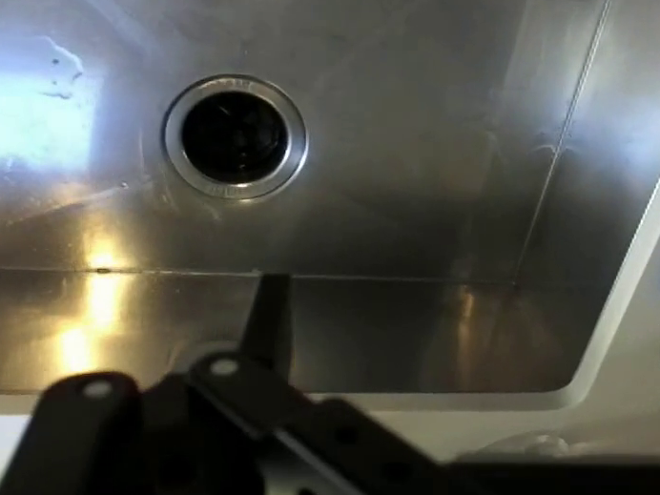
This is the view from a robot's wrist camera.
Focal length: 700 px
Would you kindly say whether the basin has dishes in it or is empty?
The basin is empty, with no dishes in it.
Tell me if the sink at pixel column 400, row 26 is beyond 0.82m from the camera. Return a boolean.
False
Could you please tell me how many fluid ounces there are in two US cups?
There are 16 US fluid ounces in two US cups.
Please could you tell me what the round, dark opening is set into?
The bottom of the metal sink.
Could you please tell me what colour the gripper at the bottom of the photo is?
The gripper is mostly black.
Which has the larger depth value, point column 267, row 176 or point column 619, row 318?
That's point column 267, row 176.
